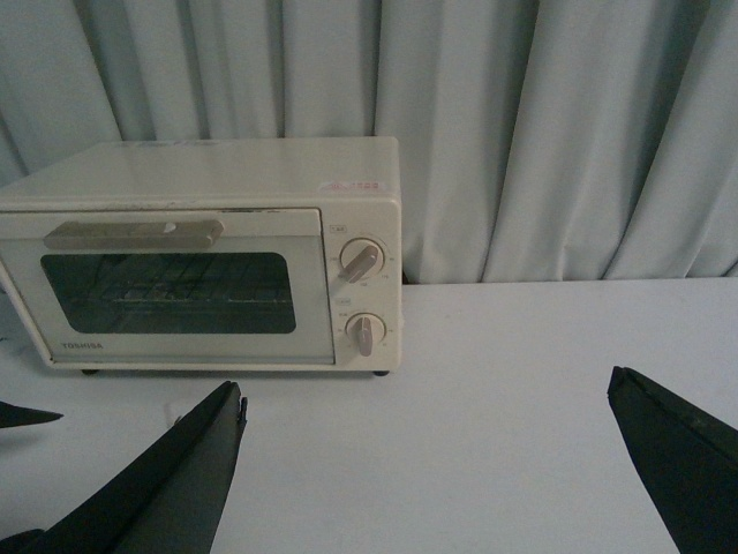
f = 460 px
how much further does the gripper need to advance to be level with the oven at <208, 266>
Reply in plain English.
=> Roughly 282 mm.
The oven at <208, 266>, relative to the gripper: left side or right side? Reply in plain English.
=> For the oven at <208, 266>, it's left.
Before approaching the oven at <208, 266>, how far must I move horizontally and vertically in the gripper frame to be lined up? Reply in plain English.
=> Move 151 mm left and 120 mm down.
